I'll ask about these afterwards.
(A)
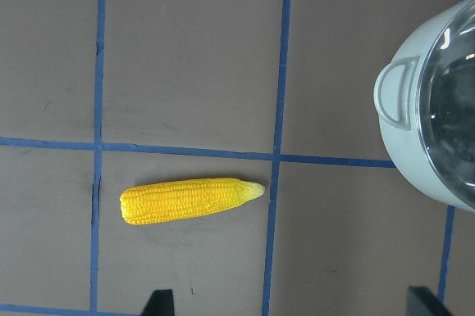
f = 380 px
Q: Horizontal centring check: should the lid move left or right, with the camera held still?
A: Left
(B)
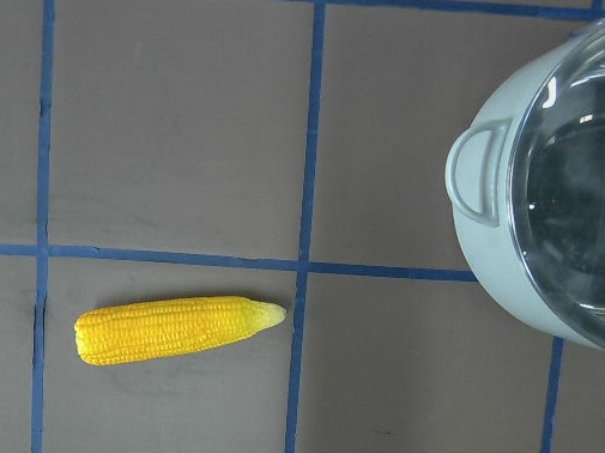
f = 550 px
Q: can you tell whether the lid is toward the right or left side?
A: Right
